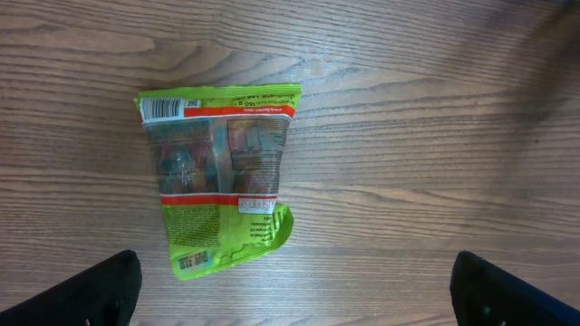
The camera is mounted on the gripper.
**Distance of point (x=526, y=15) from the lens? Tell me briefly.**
Maybe 30.1 centimetres.

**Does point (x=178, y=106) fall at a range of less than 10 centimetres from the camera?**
No.

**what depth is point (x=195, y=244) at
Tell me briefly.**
26.7 centimetres.

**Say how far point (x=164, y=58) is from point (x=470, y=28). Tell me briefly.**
The distance is about 29.9 centimetres.

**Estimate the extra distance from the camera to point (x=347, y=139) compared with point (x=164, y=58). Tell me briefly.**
Around 4.3 centimetres deeper.

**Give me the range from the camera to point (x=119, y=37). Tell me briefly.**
24.9 centimetres or so.

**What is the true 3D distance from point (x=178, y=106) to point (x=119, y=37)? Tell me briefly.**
8.0 centimetres

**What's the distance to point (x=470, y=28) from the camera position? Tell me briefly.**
29.5 centimetres, roughly.

